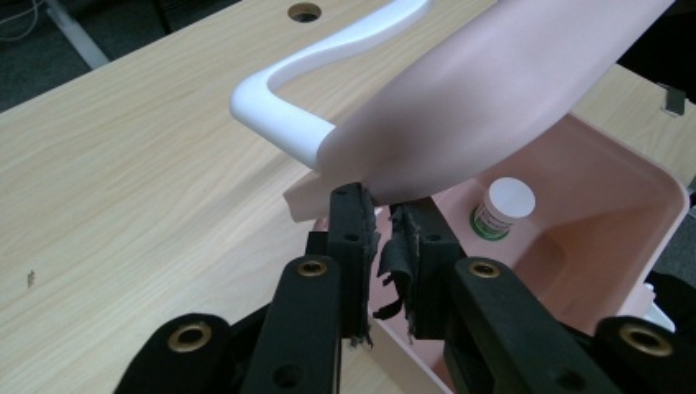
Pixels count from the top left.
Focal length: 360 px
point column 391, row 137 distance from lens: 3.4 inches
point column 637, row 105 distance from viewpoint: 17.6 inches
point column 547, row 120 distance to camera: 3.1 inches
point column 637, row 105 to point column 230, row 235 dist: 20.3 inches
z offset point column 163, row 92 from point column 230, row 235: 3.5 inches
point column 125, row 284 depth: 12.4 inches
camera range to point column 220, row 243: 13.3 inches
